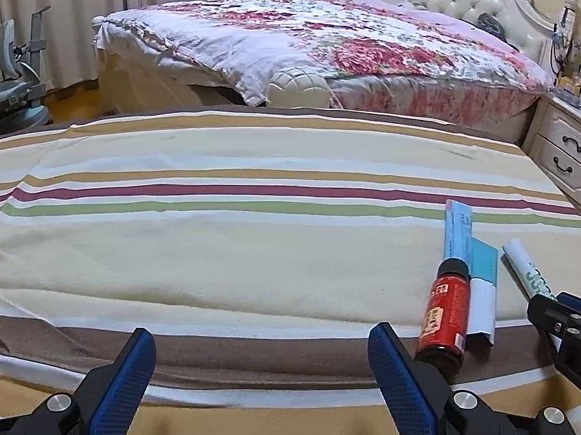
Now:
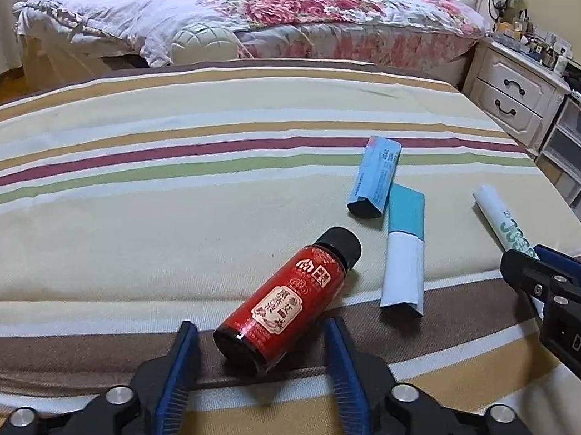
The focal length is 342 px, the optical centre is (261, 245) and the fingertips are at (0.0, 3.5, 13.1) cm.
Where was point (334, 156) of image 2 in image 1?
[428, 211]
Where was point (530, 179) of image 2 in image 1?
out of view
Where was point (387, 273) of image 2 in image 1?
[469, 309]
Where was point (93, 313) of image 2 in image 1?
[234, 320]
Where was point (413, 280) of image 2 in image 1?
[489, 317]
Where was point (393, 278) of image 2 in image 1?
[474, 314]
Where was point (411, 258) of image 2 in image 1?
[488, 300]
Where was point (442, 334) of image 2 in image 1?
[505, 363]
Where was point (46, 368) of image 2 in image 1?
[186, 363]
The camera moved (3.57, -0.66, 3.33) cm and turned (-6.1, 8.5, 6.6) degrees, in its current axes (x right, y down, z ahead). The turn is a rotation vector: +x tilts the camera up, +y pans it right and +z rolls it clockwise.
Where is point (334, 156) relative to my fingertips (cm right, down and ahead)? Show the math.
Same point in image 1: (428, 211)
Lens distortion: too large to triangulate
Depth by eye ≈ 20.5 cm
Right of the camera ≈ 4.6 cm
Down from the camera ≈ -5.5 cm
Offset = (right, down, depth) - fingertips = (4.6, -5.5, 20.5) - (0.0, 3.5, 13.1) = (4.6, -9.0, 7.4) cm
Would closing now pinch that exact spot? no
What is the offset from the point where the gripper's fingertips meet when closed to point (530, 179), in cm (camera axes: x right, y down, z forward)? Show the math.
Same point in image 1: out of view, so can't triangulate
Depth by eye ≈ 21.5 cm
Right of the camera ≈ 22.4 cm
Down from the camera ≈ -5.5 cm
Offset = (right, down, depth) - fingertips = (22.4, -5.5, 21.5) - (0.0, 3.5, 13.1) = (22.4, -9.0, 8.4) cm
Would closing now pinch that exact spot? no
